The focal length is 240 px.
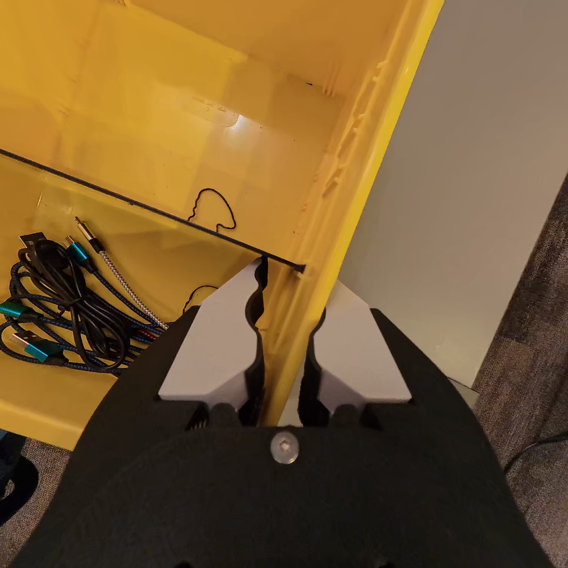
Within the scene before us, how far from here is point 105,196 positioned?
0.17 m

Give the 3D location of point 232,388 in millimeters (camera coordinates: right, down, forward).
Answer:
(-15, 29, 67)

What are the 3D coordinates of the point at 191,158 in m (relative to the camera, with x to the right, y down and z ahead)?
(-0.068, -0.092, 0.175)

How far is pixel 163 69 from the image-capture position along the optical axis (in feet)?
0.55

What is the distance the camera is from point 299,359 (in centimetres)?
9.2

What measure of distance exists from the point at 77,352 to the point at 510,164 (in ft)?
1.19

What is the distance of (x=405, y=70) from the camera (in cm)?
8.4

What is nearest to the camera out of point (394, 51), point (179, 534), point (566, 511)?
point (179, 534)

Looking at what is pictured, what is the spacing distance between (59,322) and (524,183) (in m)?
0.37

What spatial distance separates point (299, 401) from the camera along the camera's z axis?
0.19 metres

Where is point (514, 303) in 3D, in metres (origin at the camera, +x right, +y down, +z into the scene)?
(0.884, 0.077, 0.914)

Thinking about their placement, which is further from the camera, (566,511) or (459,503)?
(566,511)

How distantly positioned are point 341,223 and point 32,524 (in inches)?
64.03

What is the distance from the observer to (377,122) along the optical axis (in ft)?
0.29

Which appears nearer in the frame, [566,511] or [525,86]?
[525,86]

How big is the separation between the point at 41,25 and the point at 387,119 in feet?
0.69

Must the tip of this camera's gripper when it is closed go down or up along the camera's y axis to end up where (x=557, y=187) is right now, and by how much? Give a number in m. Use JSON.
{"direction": "up", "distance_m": 0.062}

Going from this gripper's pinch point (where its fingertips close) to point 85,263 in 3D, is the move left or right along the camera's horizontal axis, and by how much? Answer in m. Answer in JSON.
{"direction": "left", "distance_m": 0.145}

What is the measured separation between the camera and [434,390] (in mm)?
65

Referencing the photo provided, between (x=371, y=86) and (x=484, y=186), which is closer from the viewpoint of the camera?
(x=371, y=86)

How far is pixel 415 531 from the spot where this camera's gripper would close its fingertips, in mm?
128

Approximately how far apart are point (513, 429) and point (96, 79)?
151.2 centimetres

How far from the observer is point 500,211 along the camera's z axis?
18.9cm

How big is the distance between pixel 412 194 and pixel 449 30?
0.398 feet

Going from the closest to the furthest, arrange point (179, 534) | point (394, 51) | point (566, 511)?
point (179, 534)
point (394, 51)
point (566, 511)

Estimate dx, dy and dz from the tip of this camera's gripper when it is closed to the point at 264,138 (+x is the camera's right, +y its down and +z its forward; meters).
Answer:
(-0.015, -0.091, 0.022)

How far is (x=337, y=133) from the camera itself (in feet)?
0.53
